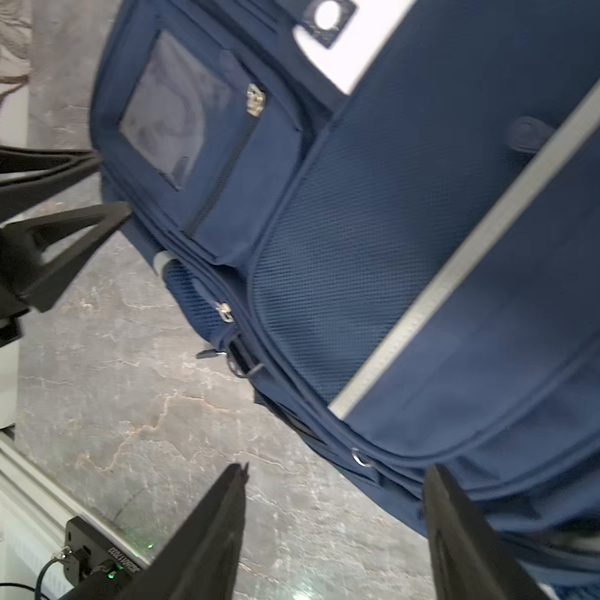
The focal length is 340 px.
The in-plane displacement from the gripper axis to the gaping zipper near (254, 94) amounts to 1.7 inches to the left and 3.8 inches up.
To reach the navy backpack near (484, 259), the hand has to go right.
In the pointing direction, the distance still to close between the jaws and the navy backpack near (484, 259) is 2.9 inches.
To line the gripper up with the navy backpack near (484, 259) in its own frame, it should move 2.7 inches to the right and 1.4 inches up.
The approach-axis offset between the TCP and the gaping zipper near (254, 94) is 6.5 inches.
